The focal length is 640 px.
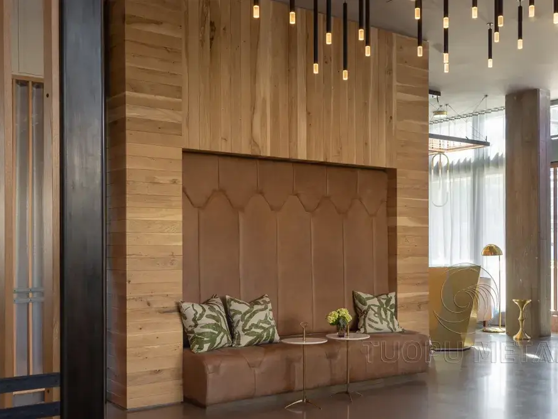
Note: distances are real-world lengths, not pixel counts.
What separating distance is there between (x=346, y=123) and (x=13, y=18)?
3.38m

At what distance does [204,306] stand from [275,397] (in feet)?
3.31

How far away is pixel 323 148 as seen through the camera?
6.56 m

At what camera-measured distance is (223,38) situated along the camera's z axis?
5.89 meters

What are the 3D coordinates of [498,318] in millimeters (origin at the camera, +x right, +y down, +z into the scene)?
(3964, 1976, 11475)

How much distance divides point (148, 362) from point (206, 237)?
4.14 feet

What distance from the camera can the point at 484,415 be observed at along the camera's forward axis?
16.5 ft

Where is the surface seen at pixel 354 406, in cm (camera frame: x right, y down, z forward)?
(65, 168, 540)

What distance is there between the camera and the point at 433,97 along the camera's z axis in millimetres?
10286

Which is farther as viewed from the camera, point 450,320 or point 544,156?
point 544,156

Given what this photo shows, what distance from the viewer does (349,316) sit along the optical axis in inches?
220

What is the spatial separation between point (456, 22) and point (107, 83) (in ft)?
12.4

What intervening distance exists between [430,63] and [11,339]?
6725 mm

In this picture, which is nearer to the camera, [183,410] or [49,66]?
[49,66]

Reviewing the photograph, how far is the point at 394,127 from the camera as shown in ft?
23.4

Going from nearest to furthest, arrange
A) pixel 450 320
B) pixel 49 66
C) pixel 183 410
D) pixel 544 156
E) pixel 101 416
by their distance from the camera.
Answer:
pixel 101 416, pixel 49 66, pixel 183 410, pixel 450 320, pixel 544 156

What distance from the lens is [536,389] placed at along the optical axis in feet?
19.5

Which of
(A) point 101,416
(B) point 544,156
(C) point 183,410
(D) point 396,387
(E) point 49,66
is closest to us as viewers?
(A) point 101,416

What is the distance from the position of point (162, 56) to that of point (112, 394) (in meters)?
2.94

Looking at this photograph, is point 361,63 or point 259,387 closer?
point 259,387

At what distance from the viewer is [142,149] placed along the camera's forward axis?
5400mm

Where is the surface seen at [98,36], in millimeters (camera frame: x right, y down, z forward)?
(-529, -507, 1861)

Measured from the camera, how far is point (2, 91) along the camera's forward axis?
2.91 m
